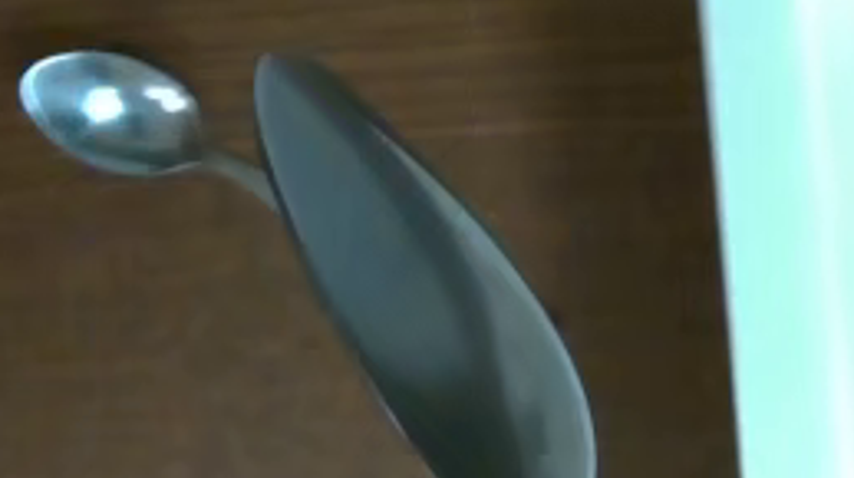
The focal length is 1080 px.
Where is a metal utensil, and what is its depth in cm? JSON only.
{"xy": [120, 117], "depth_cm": 26.3}
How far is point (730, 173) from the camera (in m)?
0.21
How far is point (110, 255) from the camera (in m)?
0.27
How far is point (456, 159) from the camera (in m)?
0.27
